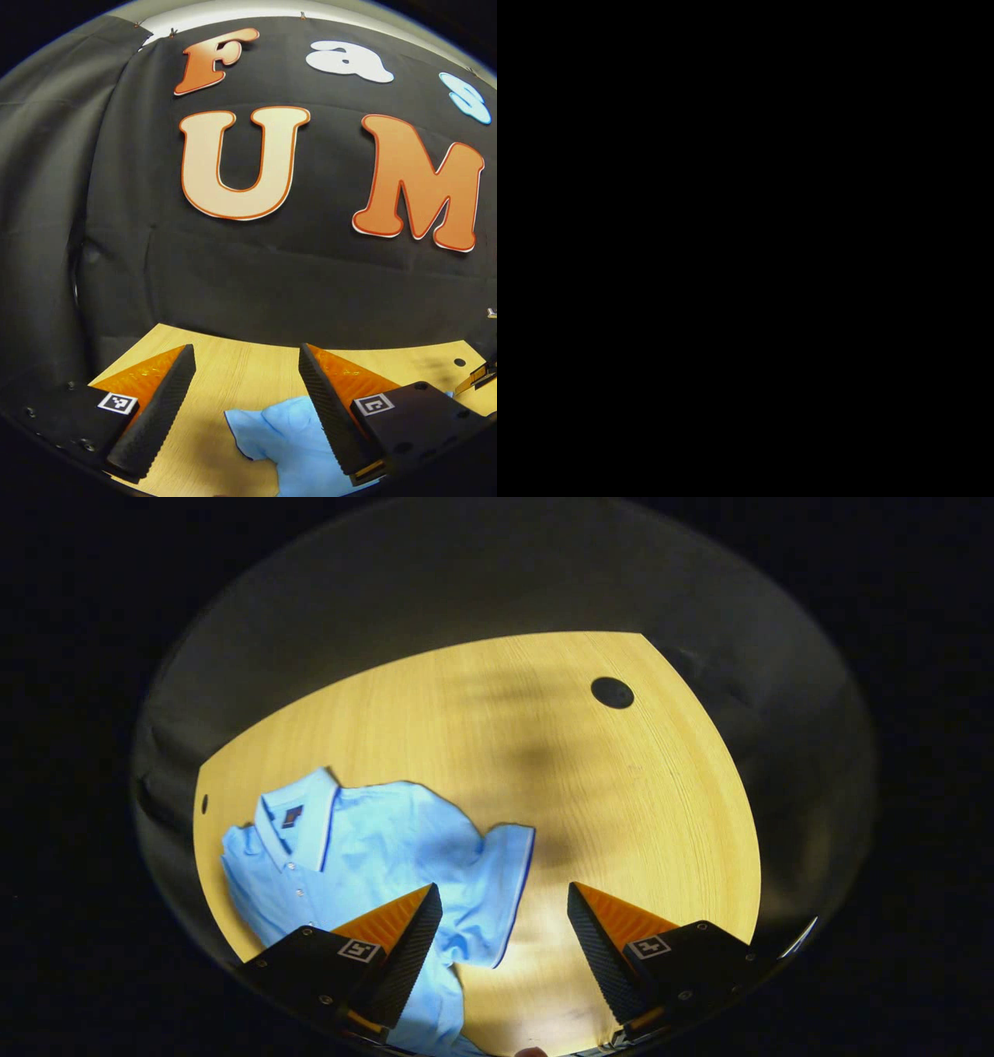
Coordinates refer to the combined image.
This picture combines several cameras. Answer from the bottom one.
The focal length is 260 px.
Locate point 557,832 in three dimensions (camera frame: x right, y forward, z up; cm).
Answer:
(4.8, 19.8, -4.6)

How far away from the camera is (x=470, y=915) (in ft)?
0.58

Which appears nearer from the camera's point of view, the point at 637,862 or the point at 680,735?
the point at 637,862

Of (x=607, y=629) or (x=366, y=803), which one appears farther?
(x=607, y=629)

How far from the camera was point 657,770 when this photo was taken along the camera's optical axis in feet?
0.68

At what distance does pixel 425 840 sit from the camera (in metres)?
0.20

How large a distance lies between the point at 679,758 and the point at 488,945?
0.27m

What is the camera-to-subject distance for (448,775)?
8.88 inches

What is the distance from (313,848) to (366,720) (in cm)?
18.1

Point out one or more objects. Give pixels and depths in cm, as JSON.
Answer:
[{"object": "light blue polo shirt", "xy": [373, 847], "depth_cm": 20.6}, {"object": "wooden table", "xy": [543, 753], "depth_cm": 22.5}]

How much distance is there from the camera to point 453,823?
20.8cm

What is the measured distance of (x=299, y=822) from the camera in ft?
0.71

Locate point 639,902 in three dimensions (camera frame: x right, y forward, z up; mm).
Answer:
(121, 168, -116)

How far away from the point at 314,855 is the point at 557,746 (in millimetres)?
278

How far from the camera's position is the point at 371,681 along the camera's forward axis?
0.29 meters

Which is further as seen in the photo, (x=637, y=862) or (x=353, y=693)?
(x=353, y=693)

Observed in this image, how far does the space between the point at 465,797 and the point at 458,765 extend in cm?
3.5

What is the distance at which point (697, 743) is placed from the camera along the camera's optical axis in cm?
21.5
